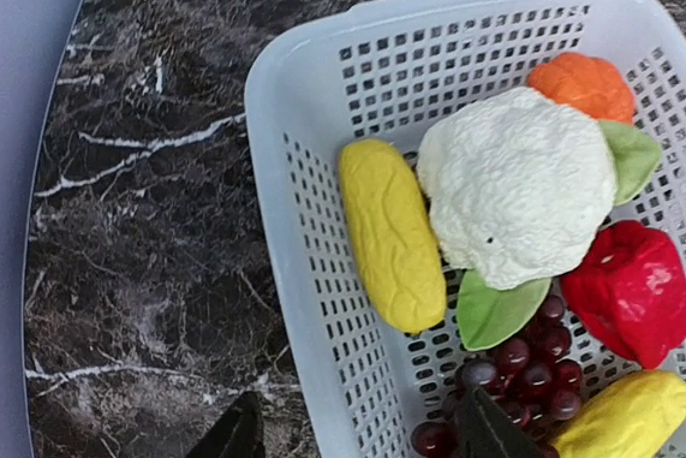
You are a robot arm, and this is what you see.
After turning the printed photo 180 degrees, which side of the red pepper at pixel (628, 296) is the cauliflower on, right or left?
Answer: Right.
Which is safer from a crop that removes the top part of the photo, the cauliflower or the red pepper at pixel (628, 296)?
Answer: The red pepper.
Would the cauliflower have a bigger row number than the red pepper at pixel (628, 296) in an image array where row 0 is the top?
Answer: No.
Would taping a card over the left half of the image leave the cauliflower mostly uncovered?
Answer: Yes.
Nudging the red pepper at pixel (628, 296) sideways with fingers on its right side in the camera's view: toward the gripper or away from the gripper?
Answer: Toward the gripper.
